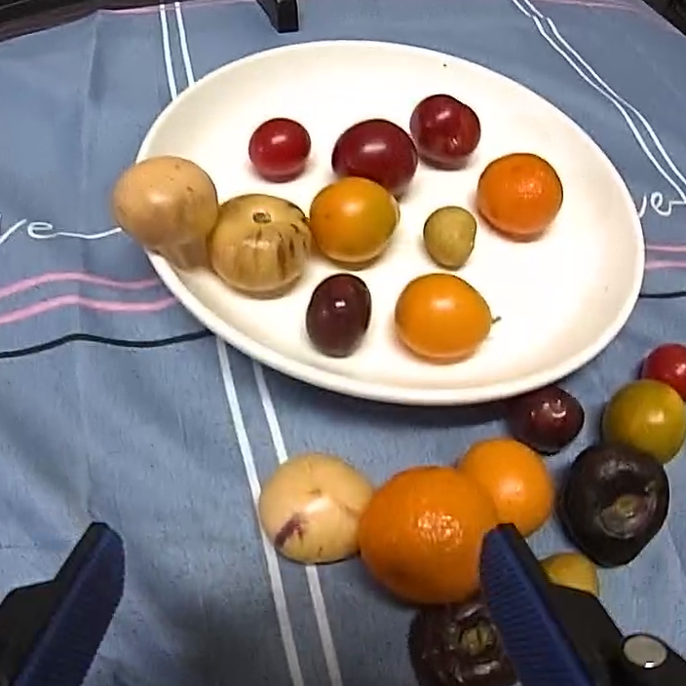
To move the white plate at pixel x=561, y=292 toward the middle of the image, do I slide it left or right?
Left.

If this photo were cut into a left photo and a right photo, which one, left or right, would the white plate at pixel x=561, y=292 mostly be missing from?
Left.

